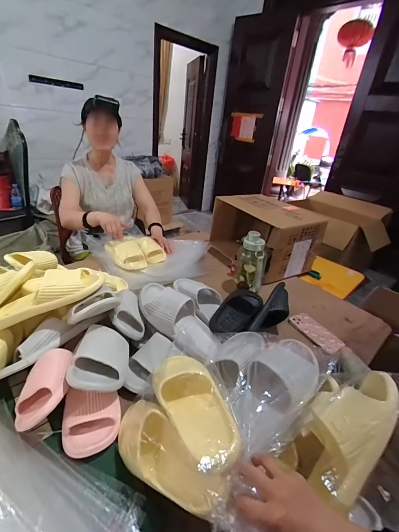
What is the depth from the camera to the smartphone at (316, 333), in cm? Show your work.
Opposite edges: (292, 315), (339, 351)
True size across the view ≈ 18.0 cm
Apparent size = √((339 − 292)² + (351 − 315)²) = 59 px
Focal length ≈ 270 px
Distance from the camera = focal length × true size ÷ apparent size = 270 × 18.0 ÷ 59 = 82.4 cm
